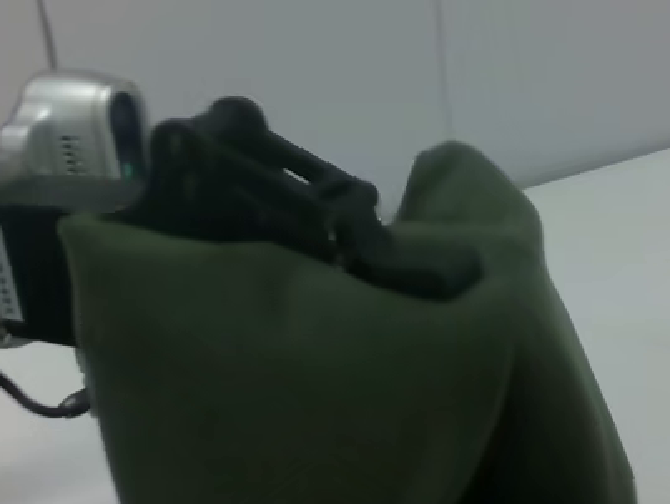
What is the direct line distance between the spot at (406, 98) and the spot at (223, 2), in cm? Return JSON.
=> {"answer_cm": 21.3}
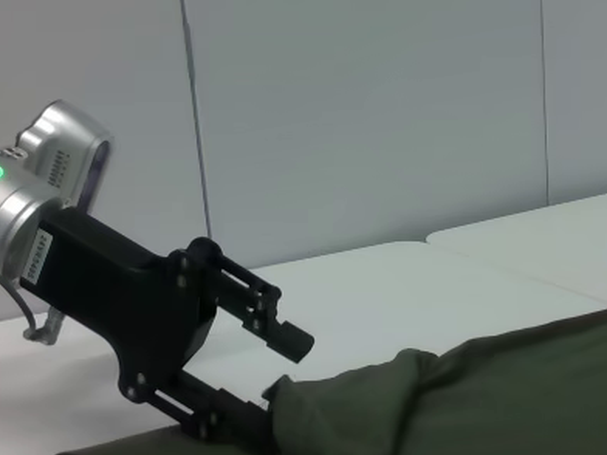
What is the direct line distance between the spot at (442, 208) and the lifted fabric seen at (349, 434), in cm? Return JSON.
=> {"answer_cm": 48.6}
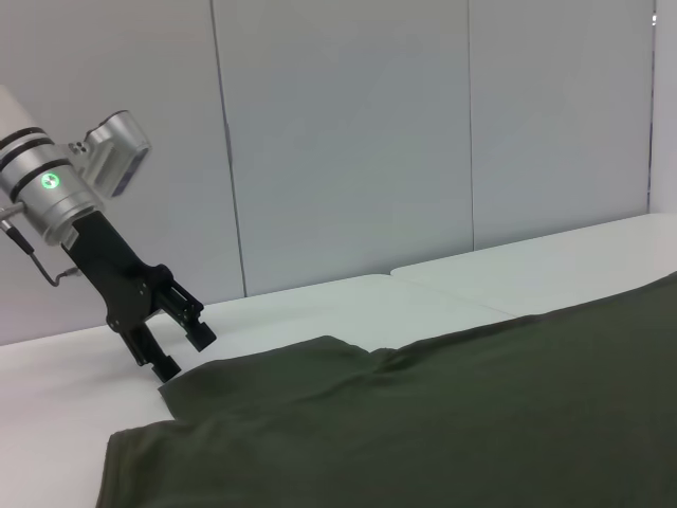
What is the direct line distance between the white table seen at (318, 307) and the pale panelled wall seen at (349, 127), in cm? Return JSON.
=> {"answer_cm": 26.2}
